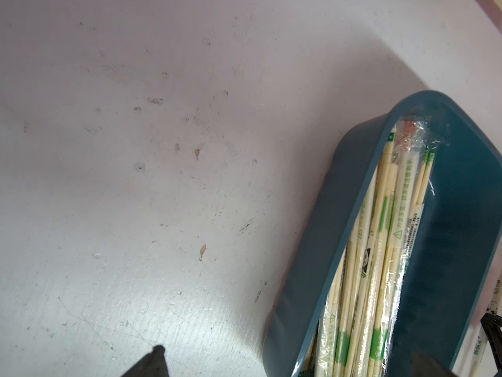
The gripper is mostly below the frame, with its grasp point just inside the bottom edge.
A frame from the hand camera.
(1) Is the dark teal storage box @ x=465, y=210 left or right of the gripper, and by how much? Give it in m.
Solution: Right 0.176m.
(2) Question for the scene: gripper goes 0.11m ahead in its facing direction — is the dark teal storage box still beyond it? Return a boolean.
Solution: True
